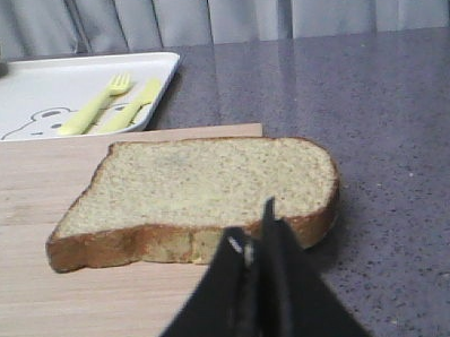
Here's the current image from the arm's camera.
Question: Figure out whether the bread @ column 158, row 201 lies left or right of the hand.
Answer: Left.

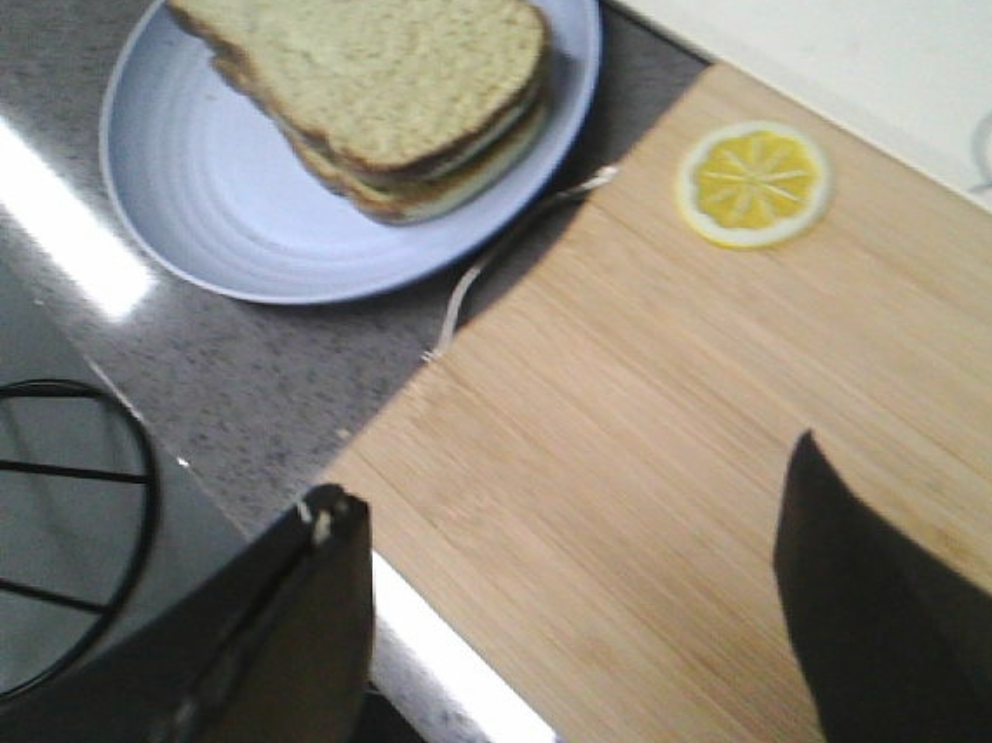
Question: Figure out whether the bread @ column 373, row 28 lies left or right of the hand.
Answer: Left.

